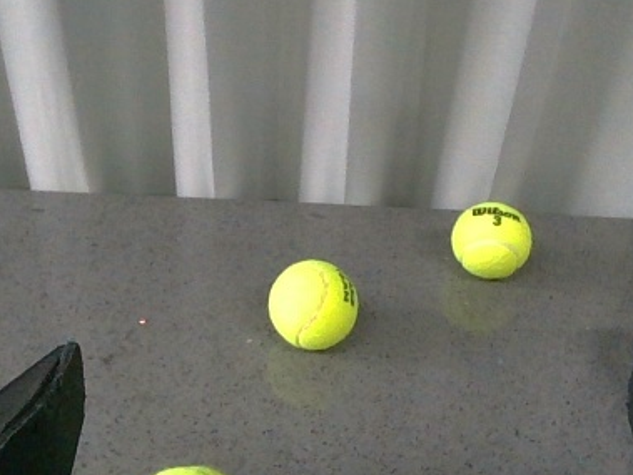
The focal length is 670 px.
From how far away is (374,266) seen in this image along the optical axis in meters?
0.620

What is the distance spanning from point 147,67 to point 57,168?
14.6 centimetres

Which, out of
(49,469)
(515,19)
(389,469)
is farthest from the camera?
(515,19)

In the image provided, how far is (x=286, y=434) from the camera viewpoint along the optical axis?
43.8 cm

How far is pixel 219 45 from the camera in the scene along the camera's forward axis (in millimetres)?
611

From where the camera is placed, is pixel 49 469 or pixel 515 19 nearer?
pixel 49 469

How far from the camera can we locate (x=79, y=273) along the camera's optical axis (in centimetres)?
57.3

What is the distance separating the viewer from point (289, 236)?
0.652m

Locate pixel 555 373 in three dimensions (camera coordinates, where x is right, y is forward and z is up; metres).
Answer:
(0.180, 0.511, -0.103)

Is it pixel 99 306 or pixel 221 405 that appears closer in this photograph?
pixel 221 405

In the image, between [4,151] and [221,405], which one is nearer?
[221,405]

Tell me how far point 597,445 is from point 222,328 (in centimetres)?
28.0

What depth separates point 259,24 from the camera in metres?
0.623

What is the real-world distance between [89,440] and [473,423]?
0.255 m

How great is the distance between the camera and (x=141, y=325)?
51.9cm

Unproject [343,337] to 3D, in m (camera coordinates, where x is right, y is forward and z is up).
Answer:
(0.020, 0.504, -0.075)

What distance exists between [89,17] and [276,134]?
0.696ft

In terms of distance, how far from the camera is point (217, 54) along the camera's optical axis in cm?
61.4

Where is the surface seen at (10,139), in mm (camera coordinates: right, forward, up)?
(-324, 691, 104)

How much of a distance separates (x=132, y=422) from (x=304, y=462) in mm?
117

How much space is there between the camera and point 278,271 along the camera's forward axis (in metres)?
0.599

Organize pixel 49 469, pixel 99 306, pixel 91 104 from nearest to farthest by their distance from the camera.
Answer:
pixel 49 469 → pixel 99 306 → pixel 91 104

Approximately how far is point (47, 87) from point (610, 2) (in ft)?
1.753
